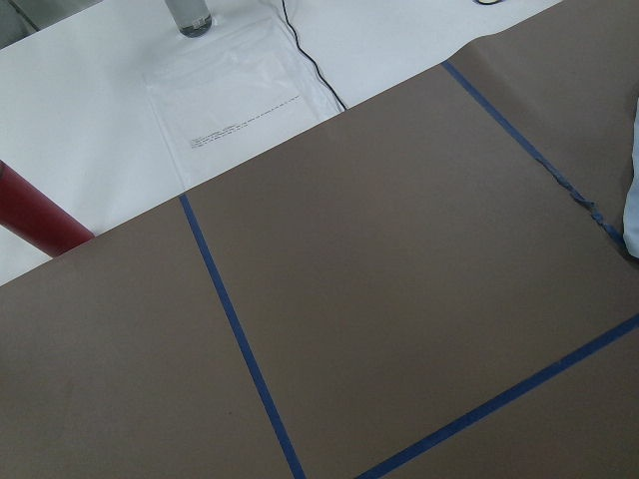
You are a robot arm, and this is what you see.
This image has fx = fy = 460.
(1) What distance separates pixel (241, 240) from the camera, in cm?
Solution: Roughly 56.2 cm
(2) What depth would a depth sensor at the camera report for pixel (48, 128), in cm?
Solution: Roughly 86.1 cm
(3) Can you tell me which is farther away, pixel (508, 111) or pixel (67, 440)?
Solution: Pixel (508, 111)
(4) If you measured straight from pixel (508, 111) to pixel (273, 217) with a ruler, what would you get, in cm?
Solution: Roughly 32.5 cm
(5) I need to know: is pixel (493, 391) nearer the camera than pixel (273, 217) is?
Solution: Yep
(6) From the camera, how far is pixel (94, 373), in cm?
Solution: Roughly 51.4 cm
